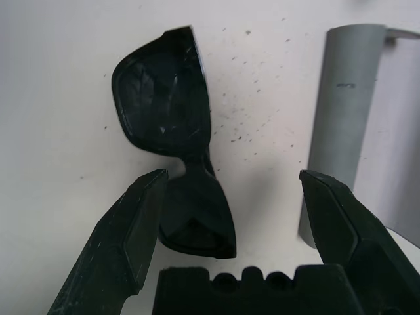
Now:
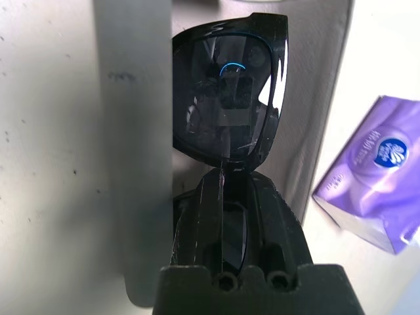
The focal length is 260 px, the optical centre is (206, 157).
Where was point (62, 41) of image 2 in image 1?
[308, 70]
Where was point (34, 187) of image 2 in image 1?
[274, 151]
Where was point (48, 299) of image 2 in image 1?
[258, 228]
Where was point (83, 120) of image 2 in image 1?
[306, 115]
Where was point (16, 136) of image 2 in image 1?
[276, 120]
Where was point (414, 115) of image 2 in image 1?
out of view
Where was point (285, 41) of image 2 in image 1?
moved
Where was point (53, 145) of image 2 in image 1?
[289, 128]
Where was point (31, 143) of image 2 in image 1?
[280, 125]
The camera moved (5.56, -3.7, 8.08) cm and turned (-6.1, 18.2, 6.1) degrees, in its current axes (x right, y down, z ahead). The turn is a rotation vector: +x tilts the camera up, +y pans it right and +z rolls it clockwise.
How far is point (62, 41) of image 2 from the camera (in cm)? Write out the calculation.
Same point in image 1: (308, 70)
Lens distortion: small
Corrected for the turn = (308, 70) rotated by (6.1, -18.2, -6.1) degrees = (212, 39)
Disparity in x = 212 - 62 = 150 px
Pixels from centre = 212 - 206 = 6 px
Depth = (focal length * move right - pixels from centre * move ahead) / disparity = (260 * 5.56 - 6 * 8.08) / 150 = (1445.6 - 48.48) / 150 = 1397.12 / 150 = 9.3 cm
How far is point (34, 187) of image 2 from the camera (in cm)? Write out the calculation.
Same point in image 1: (274, 151)
Lens distortion: small
Corrected for the turn = (274, 151) rotated by (6.1, -18.2, -6.1) degrees = (188, 121)
Disparity in x = 188 - 34 = 154 px
Pixels from centre = 188 - 206 = -18 px
Depth = (focal length * move right - pixels from centre * move ahead) / disparity = (260 * 5.56 - (-18) * 8.08) / 154 = (1445.6 - (-145.44)) / 154 = 1591.04 / 154 = 10.3 cm
